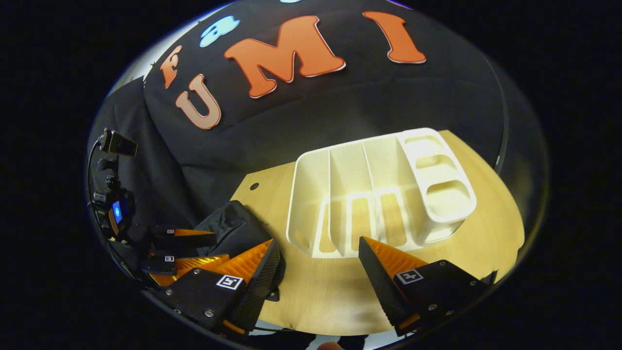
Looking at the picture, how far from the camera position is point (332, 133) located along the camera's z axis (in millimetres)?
580

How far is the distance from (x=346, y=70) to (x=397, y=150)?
1.092ft

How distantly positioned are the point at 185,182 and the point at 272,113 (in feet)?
2.589

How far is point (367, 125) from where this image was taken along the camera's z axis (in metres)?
0.524

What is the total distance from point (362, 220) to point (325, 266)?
0.480 feet

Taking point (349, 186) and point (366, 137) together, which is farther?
point (366, 137)

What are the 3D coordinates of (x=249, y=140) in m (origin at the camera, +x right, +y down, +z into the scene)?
(-0.294, -0.205, 0.665)

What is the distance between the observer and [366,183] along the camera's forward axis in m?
0.382

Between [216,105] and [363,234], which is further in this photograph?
[216,105]

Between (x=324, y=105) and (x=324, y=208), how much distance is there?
38.7cm

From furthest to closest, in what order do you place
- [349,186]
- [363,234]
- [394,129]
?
[394,129] → [349,186] → [363,234]

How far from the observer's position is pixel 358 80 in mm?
388

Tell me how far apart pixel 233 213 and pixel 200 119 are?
1.843 ft

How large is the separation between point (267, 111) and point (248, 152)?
28.3 centimetres

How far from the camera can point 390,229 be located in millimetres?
295

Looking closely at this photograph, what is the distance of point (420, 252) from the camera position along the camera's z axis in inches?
8.63

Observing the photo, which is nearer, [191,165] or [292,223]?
[292,223]

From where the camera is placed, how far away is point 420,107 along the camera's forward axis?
40.4cm

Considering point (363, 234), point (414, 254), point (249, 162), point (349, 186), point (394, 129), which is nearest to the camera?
point (414, 254)

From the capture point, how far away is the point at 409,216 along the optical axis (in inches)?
11.78

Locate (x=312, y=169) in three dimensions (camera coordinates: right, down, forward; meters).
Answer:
(0.000, -0.026, 0.371)

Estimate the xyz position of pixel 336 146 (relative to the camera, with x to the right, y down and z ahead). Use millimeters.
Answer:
(50, -81, 323)

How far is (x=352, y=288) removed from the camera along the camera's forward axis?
0.725 ft
